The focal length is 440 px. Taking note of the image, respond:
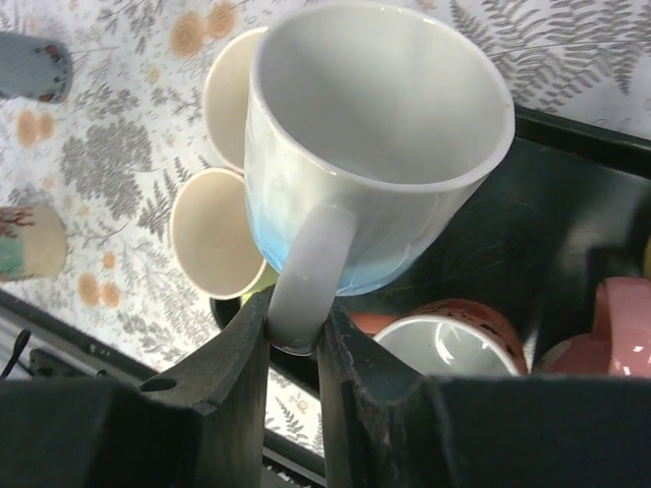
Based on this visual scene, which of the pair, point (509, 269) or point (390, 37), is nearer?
point (390, 37)

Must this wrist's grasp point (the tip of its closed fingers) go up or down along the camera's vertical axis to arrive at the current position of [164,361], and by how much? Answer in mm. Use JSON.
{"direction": "down", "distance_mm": 103}

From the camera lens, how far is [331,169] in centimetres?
11.9

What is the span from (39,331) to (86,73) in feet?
1.108

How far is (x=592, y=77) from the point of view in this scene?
0.869 feet

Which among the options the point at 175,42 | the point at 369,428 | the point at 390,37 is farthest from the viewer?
the point at 175,42

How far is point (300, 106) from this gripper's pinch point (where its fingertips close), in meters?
0.079

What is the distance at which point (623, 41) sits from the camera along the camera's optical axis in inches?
10.12

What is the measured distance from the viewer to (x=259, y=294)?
0.139 m

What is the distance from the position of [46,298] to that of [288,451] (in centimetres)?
37.5

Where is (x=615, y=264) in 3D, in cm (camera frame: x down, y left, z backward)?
(1.2, -17.0, -26.7)

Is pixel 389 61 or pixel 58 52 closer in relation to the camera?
pixel 389 61

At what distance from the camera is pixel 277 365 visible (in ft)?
1.176

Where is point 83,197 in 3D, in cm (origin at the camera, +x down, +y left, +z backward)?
(-5.3, 27.6, -48.3)

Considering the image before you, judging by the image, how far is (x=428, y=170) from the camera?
0.601 ft

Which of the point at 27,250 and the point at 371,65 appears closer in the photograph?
the point at 371,65

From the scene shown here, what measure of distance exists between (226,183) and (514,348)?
0.194 meters

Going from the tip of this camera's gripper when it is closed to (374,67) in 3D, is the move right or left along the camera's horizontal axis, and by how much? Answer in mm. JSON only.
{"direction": "right", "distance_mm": 30}

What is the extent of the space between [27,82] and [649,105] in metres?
0.532

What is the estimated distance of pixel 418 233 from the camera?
140 millimetres

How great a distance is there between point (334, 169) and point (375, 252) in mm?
36

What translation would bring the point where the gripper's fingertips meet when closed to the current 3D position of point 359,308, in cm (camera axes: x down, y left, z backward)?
(3.0, -3.7, -19.4)

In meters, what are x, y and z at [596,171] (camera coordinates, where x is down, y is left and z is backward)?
(-0.043, -0.158, -0.267)

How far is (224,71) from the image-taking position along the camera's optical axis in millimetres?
260

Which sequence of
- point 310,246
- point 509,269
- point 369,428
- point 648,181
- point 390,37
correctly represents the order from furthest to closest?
point 509,269
point 648,181
point 390,37
point 310,246
point 369,428

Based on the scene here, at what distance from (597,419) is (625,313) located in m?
0.174

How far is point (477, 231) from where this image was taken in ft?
0.984
